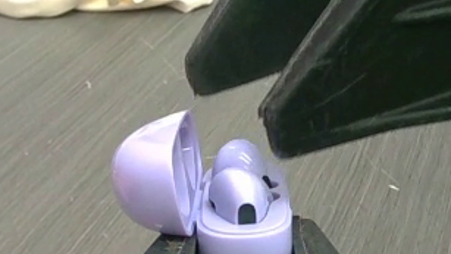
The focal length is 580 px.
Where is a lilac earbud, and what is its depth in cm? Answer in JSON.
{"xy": [238, 194], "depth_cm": 11.7}
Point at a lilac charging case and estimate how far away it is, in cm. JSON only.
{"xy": [159, 176], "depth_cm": 11.3}
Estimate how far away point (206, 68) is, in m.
0.155
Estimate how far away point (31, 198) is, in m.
0.424
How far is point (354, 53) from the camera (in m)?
0.115
